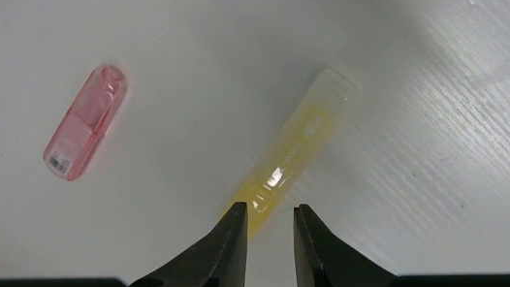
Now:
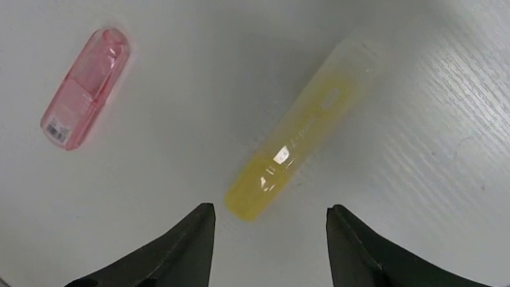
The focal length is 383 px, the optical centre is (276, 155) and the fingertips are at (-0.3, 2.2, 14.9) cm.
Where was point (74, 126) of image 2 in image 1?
[75, 158]
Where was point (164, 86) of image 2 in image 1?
[159, 118]
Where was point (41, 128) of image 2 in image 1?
[43, 160]
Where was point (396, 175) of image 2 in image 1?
[380, 196]
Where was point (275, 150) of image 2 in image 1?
[265, 176]
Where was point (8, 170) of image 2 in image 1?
[11, 201]
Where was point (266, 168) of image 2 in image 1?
[256, 193]
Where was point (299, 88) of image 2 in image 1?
[285, 117]
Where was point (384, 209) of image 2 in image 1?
[371, 230]
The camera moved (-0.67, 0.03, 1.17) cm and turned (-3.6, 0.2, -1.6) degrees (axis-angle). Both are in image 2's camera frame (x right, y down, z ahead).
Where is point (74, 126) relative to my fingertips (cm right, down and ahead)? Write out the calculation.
Same point in image 1: (75, 158)
Lens distortion: small
Without the rotation = (75, 158) rotated by (3.6, -0.2, 1.6) degrees = (73, 128)
Disparity in y = 128 - 126 = 2 px, too small to triangulate
Depth by eye ≈ 22.8 cm
Right of the camera ≈ -12.2 cm
Down from the camera ≈ -1.8 cm
Offset = (right, down, depth) - fingertips = (-12.2, -1.8, 22.8) - (-0.3, 2.2, 14.9) = (-11.9, -4.0, 7.9) cm
Between the fingers? no
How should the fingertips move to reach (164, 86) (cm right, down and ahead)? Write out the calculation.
Same point in image 1: (159, 118)
Lens distortion: small
Without the rotation = (159, 118) rotated by (3.6, -0.2, 1.6) degrees = (158, 90)
Disparity in x = 158 - 164 = -6 px, too small to triangulate
Depth by eye ≈ 21.6 cm
Right of the camera = (x - centre x) × depth / focal length = (164 - 276) × 21.6 / 383 = -6.3 cm
Down from the camera = (y - centre y) × depth / focal length = (86 - 155) × 21.6 / 383 = -3.9 cm
Offset = (right, down, depth) - fingertips = (-6.3, -3.9, 21.6) - (-0.3, 2.2, 14.9) = (-6.0, -6.1, 6.7) cm
Between the fingers? no
